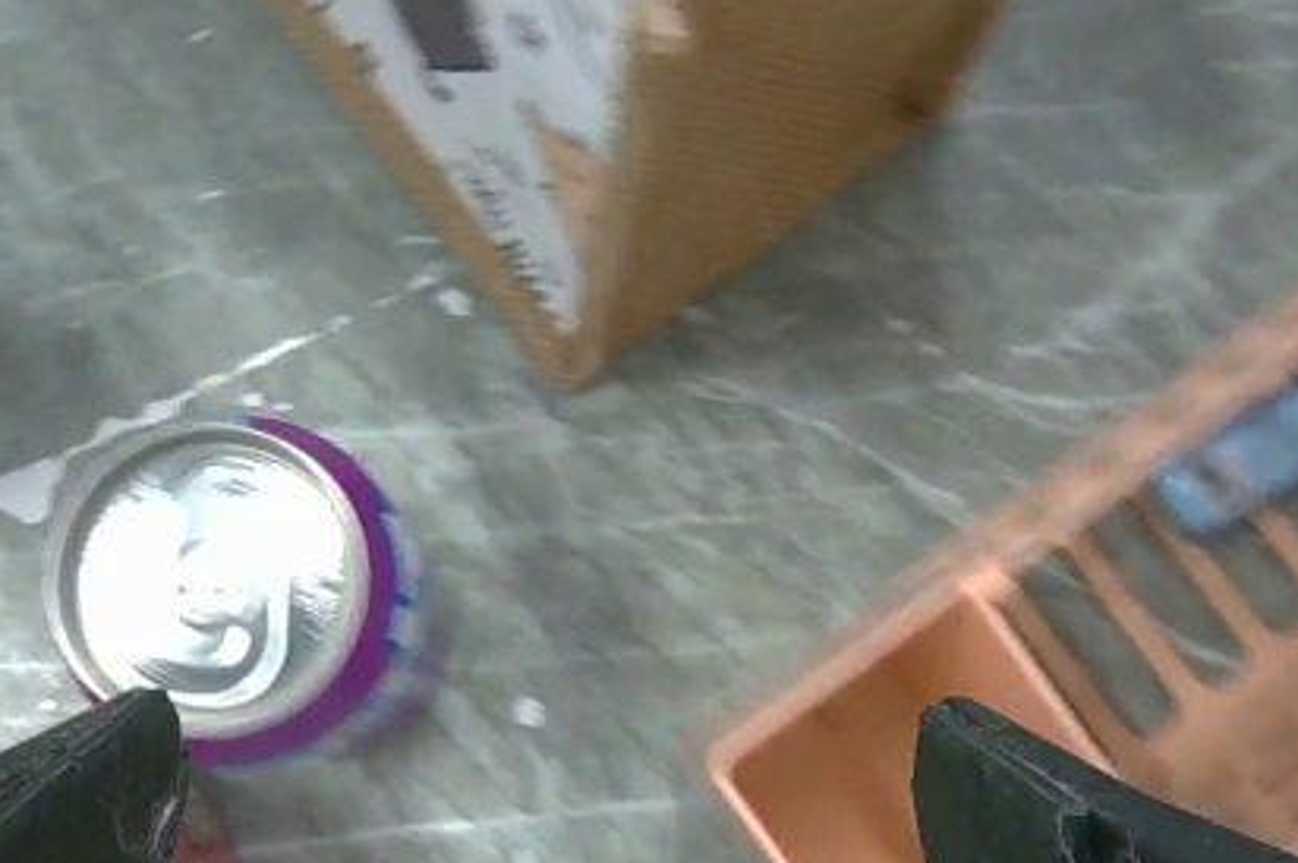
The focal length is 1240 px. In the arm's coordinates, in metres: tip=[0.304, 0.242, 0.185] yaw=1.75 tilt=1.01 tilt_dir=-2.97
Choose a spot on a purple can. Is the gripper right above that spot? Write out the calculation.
Purple can: at (225, 593)
Spot straight below the gripper: (570, 720)
Gap right in the picture ≈ -0.059 m
Gap up in the picture ≈ 0.020 m
Picture right, in the arm's axes = (cos(yaw), sin(yaw)) = (cos(1.75), sin(1.75)) = (-0.178, 0.984)
Picture up, in the arm's axes = (-sin(yaw), cos(yaw)) = (-0.984, -0.178)
Move = gap right × picture right + gap up × picture up = -0.059 × (-0.178, 0.984) + 0.020 × (-0.984, -0.178) = (-0.009, -0.062) m
Target = tip + move = (0.304, 0.242) + (-0.009, -0.062) = (0.295, 0.180) m
Distance to move = √((-0.009)² + (-0.062)²) = 0.063 m
Lined up (within 0.02 m)? 0.063 ≥ 0.02, so no
